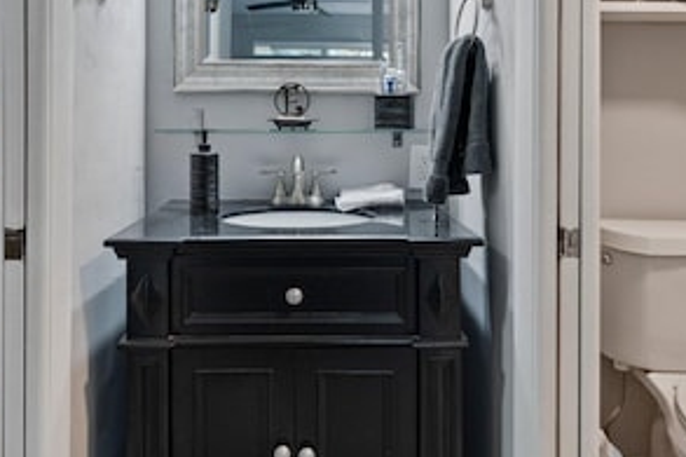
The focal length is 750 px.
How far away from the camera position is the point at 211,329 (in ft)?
5.66

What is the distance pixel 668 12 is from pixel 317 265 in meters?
1.19

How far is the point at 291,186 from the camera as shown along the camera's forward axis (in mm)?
2292

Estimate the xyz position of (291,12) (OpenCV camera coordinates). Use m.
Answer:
(-0.16, -0.68, 2.30)

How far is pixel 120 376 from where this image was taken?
2.02m

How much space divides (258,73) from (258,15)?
7.2 inches

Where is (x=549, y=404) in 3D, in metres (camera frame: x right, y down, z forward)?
(0.38, 0.32, 1.46)

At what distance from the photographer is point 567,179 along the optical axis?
142 centimetres

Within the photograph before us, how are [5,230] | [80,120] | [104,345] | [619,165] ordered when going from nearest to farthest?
[5,230] → [80,120] → [104,345] → [619,165]

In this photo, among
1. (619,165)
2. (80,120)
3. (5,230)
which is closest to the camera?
(5,230)

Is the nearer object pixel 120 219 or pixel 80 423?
pixel 80 423

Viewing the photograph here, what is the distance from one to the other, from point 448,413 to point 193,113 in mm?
1180

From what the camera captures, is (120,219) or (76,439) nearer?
(76,439)

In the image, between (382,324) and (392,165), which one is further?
(392,165)

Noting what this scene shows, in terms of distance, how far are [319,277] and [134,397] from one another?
0.49 m

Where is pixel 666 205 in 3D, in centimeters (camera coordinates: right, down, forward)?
(97, -8, 235)

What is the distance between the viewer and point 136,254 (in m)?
1.69

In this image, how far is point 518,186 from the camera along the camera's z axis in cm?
149

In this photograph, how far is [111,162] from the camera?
1859 millimetres

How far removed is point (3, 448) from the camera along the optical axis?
1.35 metres

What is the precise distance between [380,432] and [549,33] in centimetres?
96

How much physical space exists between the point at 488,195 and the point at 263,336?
637 millimetres

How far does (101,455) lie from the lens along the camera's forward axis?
71.9 inches
